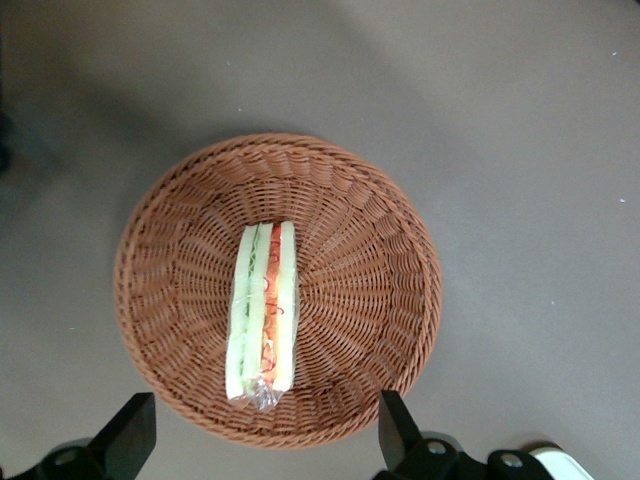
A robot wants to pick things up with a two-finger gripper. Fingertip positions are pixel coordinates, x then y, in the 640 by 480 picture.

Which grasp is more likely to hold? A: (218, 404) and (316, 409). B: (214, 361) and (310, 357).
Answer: B

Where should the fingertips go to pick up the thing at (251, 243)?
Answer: [[211, 344], [311, 340]]

